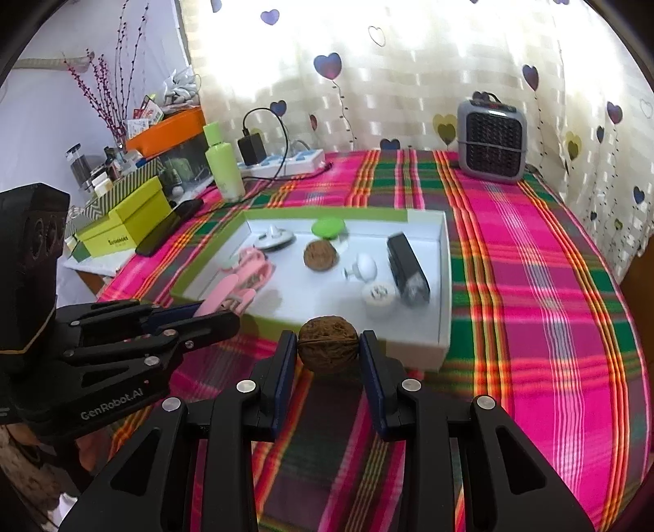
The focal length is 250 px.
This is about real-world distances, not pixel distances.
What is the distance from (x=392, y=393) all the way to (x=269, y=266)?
0.195 metres

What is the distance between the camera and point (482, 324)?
16.3 centimetres

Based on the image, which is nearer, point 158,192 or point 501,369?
point 501,369

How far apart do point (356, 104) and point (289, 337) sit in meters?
0.532

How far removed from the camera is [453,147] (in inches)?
17.81

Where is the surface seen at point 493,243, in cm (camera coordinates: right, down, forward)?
(17.9, -3.3, 22.3)

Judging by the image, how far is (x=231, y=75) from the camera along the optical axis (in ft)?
1.519

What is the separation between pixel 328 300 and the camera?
21.5 centimetres

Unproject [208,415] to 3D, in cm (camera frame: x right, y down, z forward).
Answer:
(-3.8, 4.6, 6.7)

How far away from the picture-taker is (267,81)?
0.470m

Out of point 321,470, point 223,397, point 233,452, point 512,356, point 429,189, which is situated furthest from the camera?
point 429,189

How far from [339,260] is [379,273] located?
0.148ft

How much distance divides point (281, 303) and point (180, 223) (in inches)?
12.21

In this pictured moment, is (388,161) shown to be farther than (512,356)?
Yes

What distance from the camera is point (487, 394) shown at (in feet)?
0.412

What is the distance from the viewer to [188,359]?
194mm

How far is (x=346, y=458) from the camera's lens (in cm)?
12.0

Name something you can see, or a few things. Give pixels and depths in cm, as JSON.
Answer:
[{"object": "walnut", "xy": [328, 344], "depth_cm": 10.9}]
